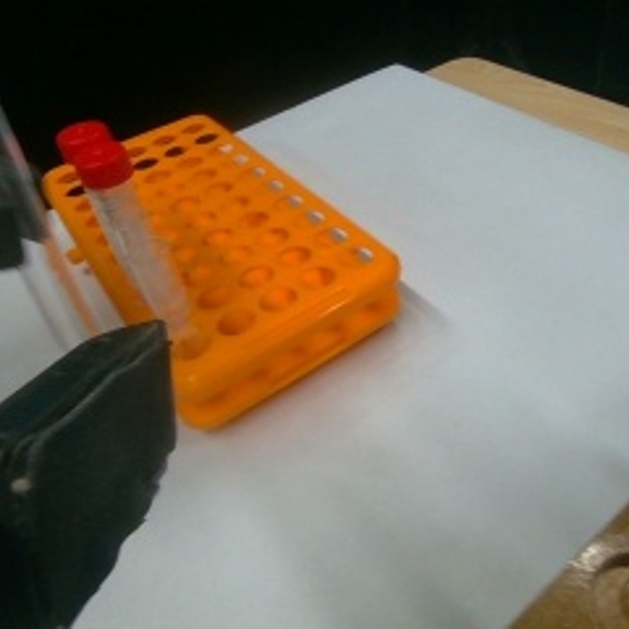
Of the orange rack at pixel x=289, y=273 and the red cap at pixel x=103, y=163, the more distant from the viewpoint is the orange rack.
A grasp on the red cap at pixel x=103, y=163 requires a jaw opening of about 1.9cm.
